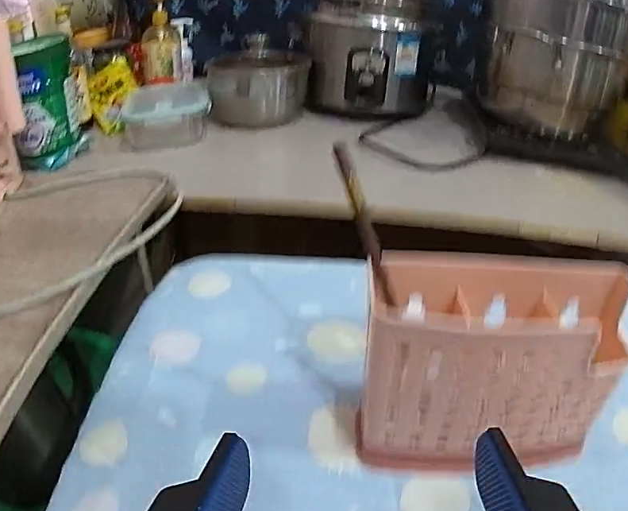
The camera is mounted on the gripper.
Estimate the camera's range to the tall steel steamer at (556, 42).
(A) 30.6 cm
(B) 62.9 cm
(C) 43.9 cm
B
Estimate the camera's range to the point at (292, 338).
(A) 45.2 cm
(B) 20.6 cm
A
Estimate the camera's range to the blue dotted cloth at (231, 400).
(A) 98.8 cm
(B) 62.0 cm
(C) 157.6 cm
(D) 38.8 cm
D
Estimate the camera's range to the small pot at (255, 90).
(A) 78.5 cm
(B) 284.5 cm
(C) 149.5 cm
A
